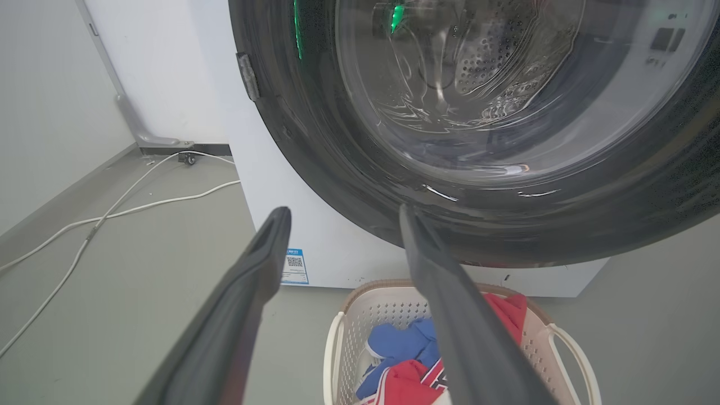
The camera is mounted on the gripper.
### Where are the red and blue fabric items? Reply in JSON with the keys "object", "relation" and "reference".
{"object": "red and blue fabric items", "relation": "in", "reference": "basket"}

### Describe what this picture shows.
Two dark gripper fingers reach toward the round door of a white front-loading washing machine, with a basket of red, blue and white fabric on the grey floor below and white cables off to the left.

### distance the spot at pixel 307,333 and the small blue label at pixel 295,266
Approx. 0.130 m

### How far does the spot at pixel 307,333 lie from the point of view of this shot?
Approx. 0.520 m

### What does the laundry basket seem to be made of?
The basket seems to be made of plastic.

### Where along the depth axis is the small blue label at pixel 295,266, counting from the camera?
Approx. 0.524 m

